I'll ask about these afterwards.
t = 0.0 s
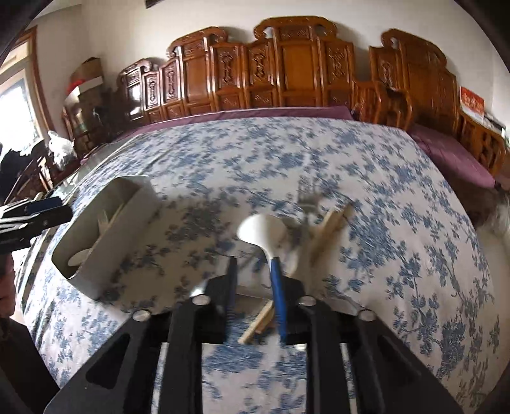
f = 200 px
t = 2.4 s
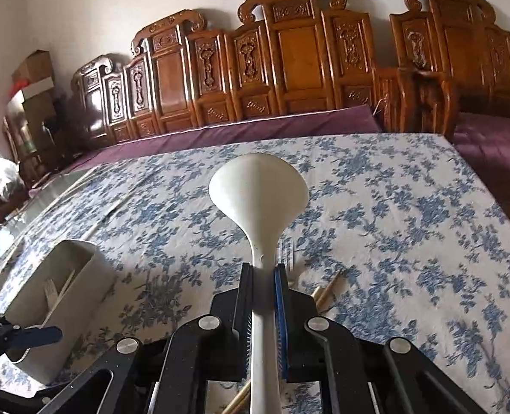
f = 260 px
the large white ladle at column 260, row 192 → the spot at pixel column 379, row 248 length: 21 cm.
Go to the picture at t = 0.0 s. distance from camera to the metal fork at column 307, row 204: 27 cm.
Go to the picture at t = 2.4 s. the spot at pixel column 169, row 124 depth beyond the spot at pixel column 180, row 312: 113 cm.
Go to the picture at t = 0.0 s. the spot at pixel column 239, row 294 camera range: 18 cm.
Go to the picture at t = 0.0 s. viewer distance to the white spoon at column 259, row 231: 21 cm.
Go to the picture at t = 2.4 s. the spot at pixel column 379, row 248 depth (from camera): 28 cm.
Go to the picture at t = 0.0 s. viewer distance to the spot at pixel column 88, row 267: 17 cm.
